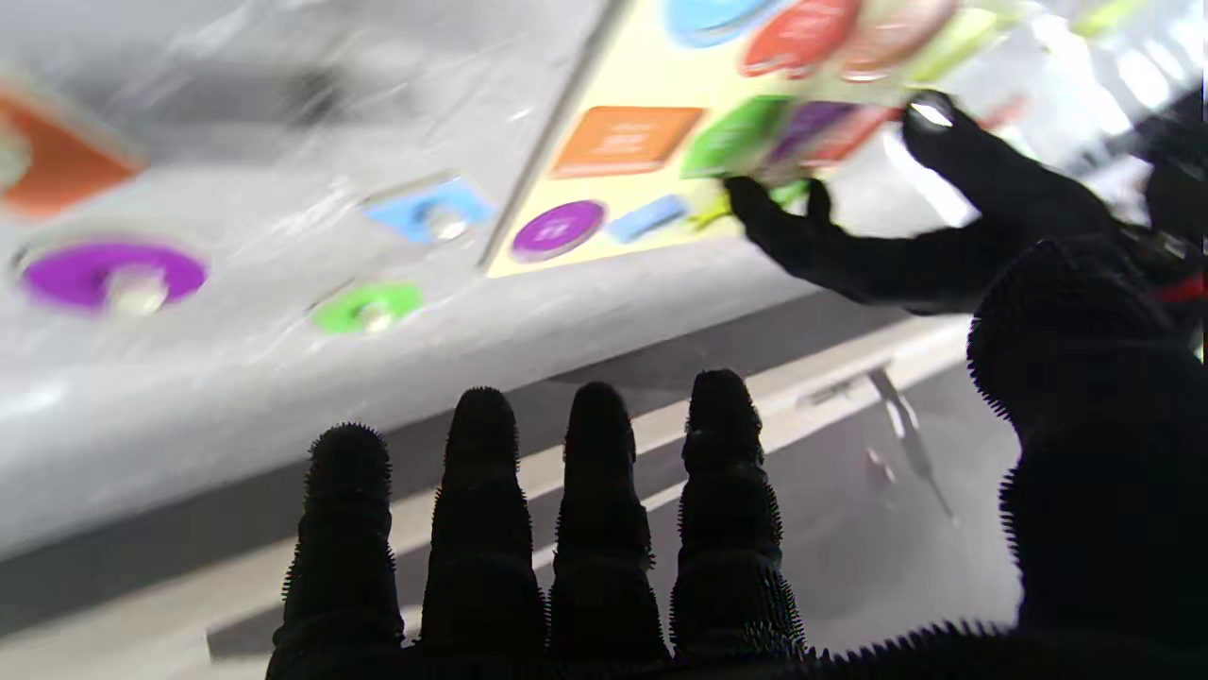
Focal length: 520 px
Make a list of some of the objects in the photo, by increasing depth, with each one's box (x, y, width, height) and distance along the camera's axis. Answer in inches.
1. orange puzzle piece: [0, 85, 143, 133]; 4.4 in
2. purple oval puzzle piece: [23, 242, 183, 69]; 5.7 in
3. blue puzzle piece: [364, 178, 130, 66]; 7.3 in
4. orange puzzle piece: [551, 107, 152, 71]; 7.7 in
5. yellow shape puzzle board: [485, 0, 488, 278]; 8.6 in
6. green puzzle piece: [312, 282, 111, 52]; 9.0 in
7. green puzzle piece: [680, 95, 111, 83]; 9.1 in
8. purple oval puzzle piece: [512, 200, 93, 61]; 9.7 in
9. blue puzzle piece: [606, 195, 82, 49]; 11.0 in

